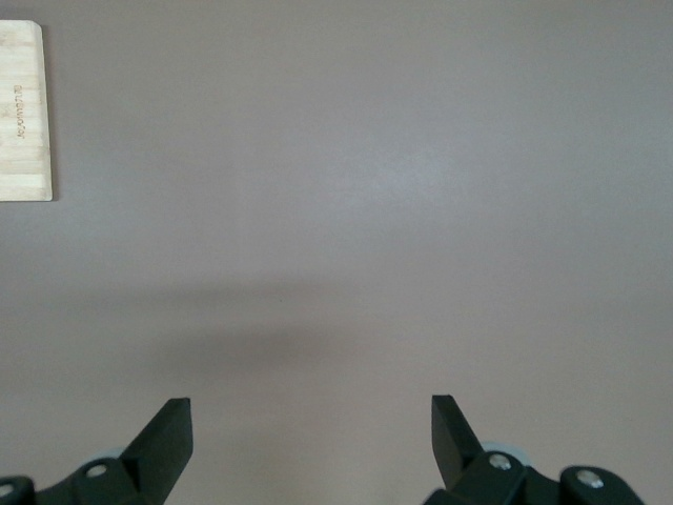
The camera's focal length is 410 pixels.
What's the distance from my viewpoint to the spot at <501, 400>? 608 mm.
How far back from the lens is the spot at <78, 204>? 580 mm.
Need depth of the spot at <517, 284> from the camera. 594 mm.
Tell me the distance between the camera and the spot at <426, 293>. 594 mm.
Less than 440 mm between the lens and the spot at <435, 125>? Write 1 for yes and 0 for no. 0
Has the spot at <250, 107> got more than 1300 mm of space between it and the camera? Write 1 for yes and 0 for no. 0
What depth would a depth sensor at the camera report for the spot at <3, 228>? 581 mm.
